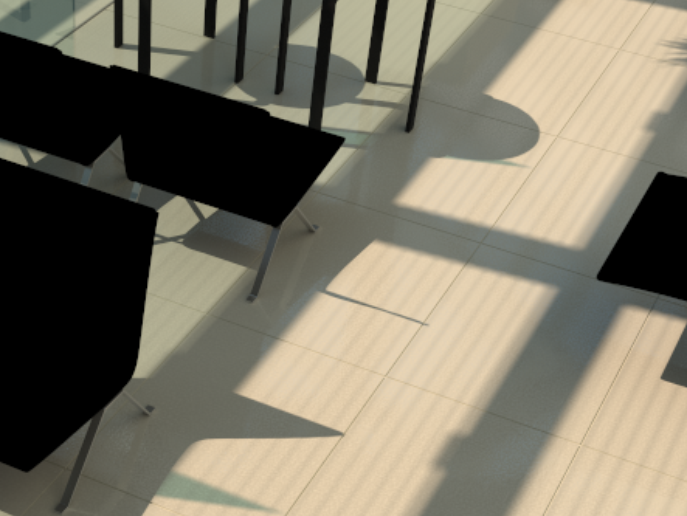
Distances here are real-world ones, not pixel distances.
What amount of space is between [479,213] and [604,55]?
6.27 ft

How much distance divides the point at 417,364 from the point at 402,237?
3.08ft

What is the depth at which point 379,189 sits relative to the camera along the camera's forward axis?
6803 millimetres

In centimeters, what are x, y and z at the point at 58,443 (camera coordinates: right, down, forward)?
(-97, 61, 456)

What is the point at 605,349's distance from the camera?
19.4 ft

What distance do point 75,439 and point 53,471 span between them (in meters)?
0.20

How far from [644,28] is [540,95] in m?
1.13

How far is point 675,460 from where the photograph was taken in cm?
536

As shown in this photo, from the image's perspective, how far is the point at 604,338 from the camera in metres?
5.98

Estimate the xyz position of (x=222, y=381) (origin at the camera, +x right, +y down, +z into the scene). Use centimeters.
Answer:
(-48, 48, 546)

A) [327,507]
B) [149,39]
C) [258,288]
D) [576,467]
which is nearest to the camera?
[327,507]

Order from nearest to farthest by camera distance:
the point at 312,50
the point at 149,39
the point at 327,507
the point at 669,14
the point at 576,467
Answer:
1. the point at 327,507
2. the point at 576,467
3. the point at 149,39
4. the point at 312,50
5. the point at 669,14

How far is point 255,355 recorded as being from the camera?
5623mm

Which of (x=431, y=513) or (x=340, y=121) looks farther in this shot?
(x=340, y=121)

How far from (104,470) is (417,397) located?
4.34 feet

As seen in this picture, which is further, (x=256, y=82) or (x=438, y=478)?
(x=256, y=82)

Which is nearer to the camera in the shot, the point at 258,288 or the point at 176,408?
the point at 176,408

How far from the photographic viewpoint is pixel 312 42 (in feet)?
26.4

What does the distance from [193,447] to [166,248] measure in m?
1.34

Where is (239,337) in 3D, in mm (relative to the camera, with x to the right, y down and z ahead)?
(-427, 319, 5717)

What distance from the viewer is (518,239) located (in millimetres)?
6561

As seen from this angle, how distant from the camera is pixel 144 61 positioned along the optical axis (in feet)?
23.9

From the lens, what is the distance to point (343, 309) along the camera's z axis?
596 cm
